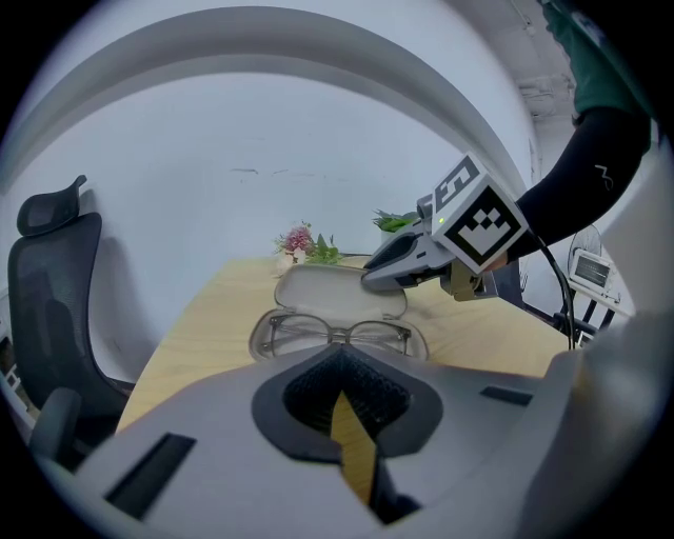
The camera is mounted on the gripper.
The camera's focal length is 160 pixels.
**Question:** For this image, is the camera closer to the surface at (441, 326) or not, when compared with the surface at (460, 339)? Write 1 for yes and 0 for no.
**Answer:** 0

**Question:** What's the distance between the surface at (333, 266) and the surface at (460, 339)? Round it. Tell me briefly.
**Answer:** I'd say 0.21 m.

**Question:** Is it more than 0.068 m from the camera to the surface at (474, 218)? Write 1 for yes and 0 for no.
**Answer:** 1

